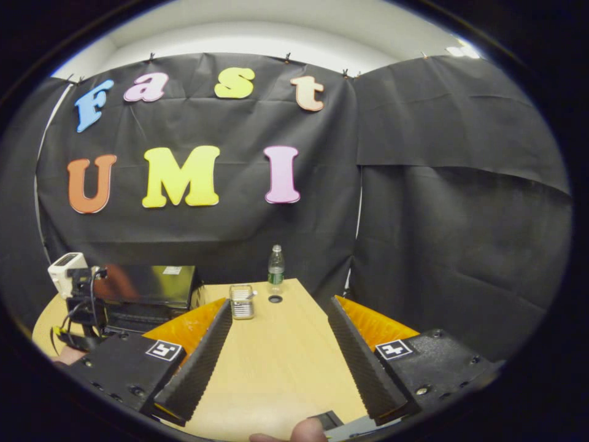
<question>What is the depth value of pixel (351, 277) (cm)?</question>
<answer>113.1</answer>
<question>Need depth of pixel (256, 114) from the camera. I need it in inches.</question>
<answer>33.1</answer>
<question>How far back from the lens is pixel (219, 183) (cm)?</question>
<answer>82.4</answer>
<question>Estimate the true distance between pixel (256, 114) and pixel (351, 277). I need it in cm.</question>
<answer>117.5</answer>
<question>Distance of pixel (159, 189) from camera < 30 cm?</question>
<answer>No</answer>
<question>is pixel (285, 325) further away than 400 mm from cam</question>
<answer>Yes</answer>
